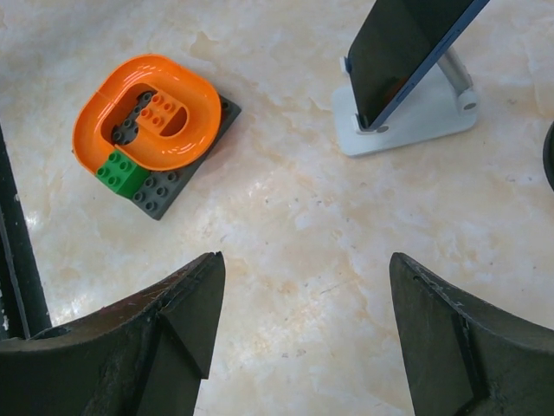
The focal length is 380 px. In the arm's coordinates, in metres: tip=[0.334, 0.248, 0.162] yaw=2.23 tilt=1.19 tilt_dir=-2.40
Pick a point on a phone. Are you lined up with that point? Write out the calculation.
Phone: pixel (409, 32)
Going straight down, the gripper lands at: (344, 296)
Offset right in the picture ≈ 0.053 m
Offset up in the picture ≈ 0.135 m
Picture right, in the arm's axes = (cos(yaw), sin(yaw)) = (cos(2.23), sin(2.23)) = (-0.612, 0.790)
Picture up, in the arm's axes = (-sin(yaw), cos(yaw)) = (-0.790, -0.612)
Move = offset right × picture right + offset up × picture up = 0.053 × (-0.612, 0.790) + 0.135 × (-0.790, -0.612) = (-0.139, -0.041) m
Goal = tip + move = (0.334, 0.248) + (-0.139, -0.041) = (0.195, 0.207) m
Length of the move = √((-0.139)² + (-0.041)²) = 0.145 m
Lined up (within 0.02 m)? 0.145 ≥ 0.02, so no
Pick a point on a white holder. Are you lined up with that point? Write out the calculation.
White holder: pixel (434, 113)
Going straight down, the gripper lands at: (344, 296)
Offset right in the picture ≈ 0.078 m
Offset up in the picture ≈ 0.143 m
Picture right, in the arm's axes = (cos(yaw), sin(yaw)) = (cos(2.23), sin(2.23)) = (-0.612, 0.790)
Picture up, in the arm's axes = (-sin(yaw), cos(yaw)) = (-0.790, -0.612)
Move = offset right × picture right + offset up × picture up = 0.078 × (-0.612, 0.790) + 0.143 × (-0.790, -0.612) = (-0.161, -0.026) m
Goal = tip + move = (0.334, 0.248) + (-0.161, -0.026) = (0.173, 0.222) m
Length of the move = √((-0.161)² + (-0.026)²) = 0.163 m
Lined up (within 0.02 m)? 0.163 ≥ 0.02, so no
